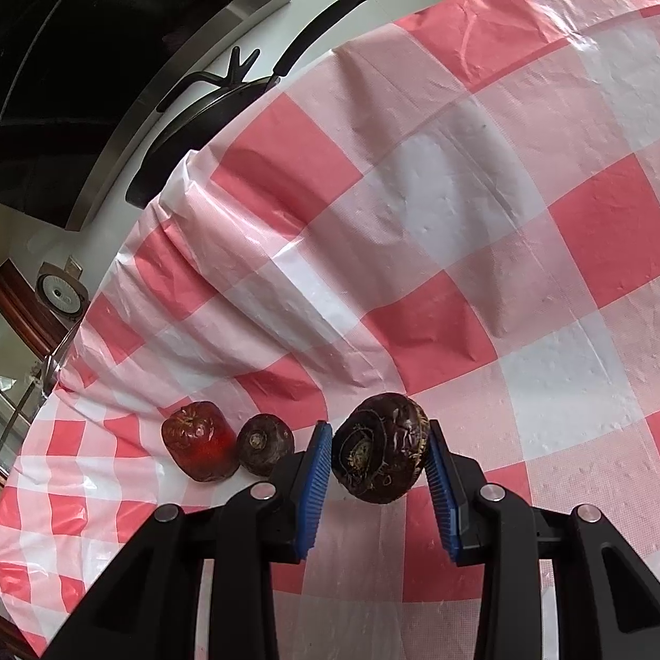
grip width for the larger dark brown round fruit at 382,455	1.3 inches.
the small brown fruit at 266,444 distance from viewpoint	7.5 inches.
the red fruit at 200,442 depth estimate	7.7 inches.
